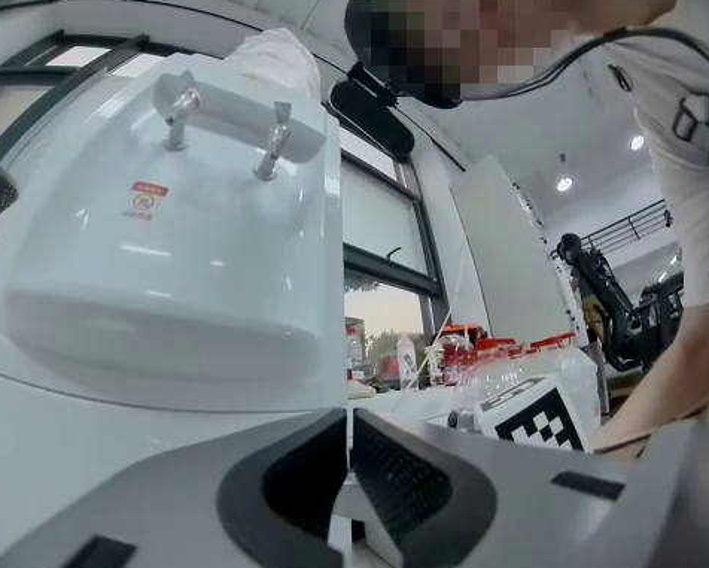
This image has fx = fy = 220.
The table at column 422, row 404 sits 66.7 centimeters from the camera.
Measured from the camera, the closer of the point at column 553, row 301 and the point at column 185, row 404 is the point at column 185, row 404.
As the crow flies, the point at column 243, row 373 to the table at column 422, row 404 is 70.6 centimeters.
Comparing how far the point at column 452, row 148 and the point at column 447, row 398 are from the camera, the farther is the point at column 452, row 148.
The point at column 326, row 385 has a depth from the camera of 17.0 centimeters.
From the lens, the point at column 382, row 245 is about 138.7 centimeters away.
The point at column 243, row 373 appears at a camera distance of 12.4 centimeters.
